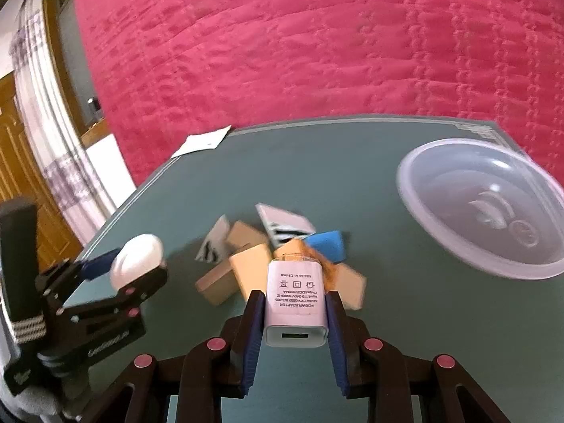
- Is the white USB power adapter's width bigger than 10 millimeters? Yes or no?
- Yes
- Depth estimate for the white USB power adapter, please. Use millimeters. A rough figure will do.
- 111 millimeters
